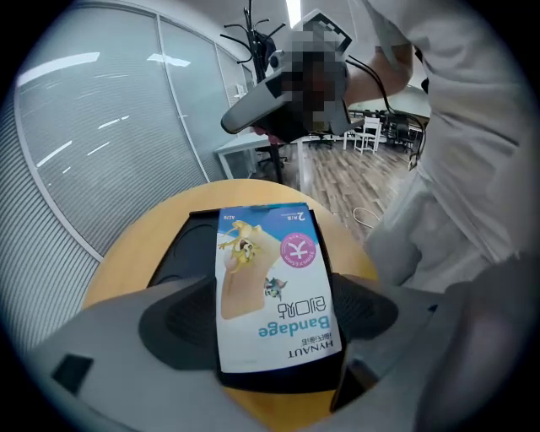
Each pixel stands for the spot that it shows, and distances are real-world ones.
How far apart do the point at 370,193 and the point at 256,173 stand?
2.03 m

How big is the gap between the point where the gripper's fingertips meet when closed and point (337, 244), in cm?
17.0

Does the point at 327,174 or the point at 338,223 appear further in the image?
the point at 327,174

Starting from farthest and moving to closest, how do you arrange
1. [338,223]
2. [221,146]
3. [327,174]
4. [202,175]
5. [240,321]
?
[327,174]
[221,146]
[202,175]
[338,223]
[240,321]

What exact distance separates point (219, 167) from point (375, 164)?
3060 mm

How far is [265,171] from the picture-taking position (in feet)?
7.96

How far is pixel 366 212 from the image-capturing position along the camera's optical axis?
1.33 meters

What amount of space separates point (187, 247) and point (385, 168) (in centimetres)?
331.7

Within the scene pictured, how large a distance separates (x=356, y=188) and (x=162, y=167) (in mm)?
2299

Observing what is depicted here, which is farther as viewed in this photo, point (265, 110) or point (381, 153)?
point (381, 153)

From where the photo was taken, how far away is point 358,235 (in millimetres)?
1132

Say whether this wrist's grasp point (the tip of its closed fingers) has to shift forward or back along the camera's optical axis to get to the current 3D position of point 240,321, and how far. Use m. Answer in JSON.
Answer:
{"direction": "back", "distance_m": 0.043}

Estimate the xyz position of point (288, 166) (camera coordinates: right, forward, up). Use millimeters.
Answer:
(322, 2540, 1003)

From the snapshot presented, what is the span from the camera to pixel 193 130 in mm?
1002

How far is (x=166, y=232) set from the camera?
34.6 centimetres

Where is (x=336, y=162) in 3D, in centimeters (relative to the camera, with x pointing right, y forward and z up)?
(137.9, 248.3, 113.9)

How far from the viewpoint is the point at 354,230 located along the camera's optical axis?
118.3cm

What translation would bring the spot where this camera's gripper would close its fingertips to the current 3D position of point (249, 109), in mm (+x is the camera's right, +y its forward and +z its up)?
(-34, 8, 172)

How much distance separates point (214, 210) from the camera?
0.25m

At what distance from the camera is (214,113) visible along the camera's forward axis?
4.203 ft

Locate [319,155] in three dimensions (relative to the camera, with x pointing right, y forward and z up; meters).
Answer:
(1.165, 2.906, 1.478)

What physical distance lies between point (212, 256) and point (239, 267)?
0.11 meters

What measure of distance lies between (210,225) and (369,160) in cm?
349.0

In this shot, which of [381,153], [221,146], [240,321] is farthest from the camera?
[381,153]

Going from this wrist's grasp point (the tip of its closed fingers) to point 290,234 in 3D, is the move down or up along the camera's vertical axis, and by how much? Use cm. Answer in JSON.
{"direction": "up", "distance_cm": 3.7}

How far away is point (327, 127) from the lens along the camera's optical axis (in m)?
0.15

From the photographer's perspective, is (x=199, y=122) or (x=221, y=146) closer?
(x=199, y=122)
